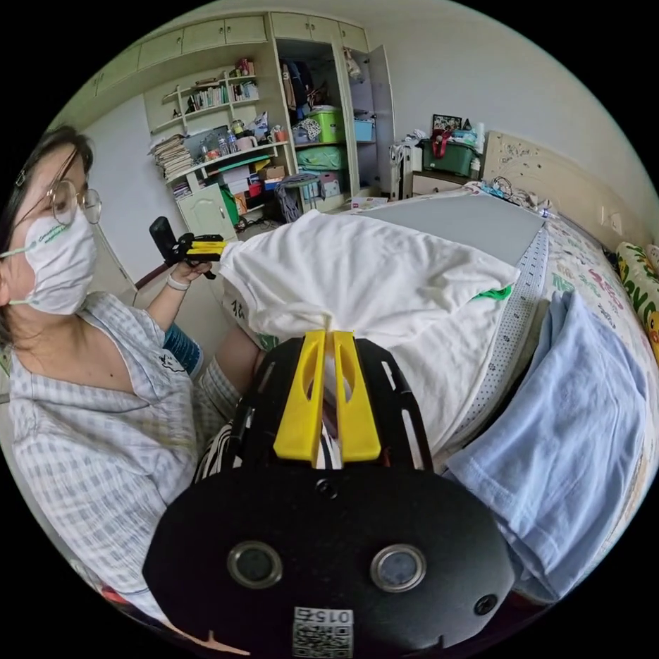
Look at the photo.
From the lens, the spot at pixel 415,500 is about 0.04 m away.
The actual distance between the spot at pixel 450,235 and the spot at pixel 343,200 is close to 2.73 m.
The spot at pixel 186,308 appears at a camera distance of 1.49 m.
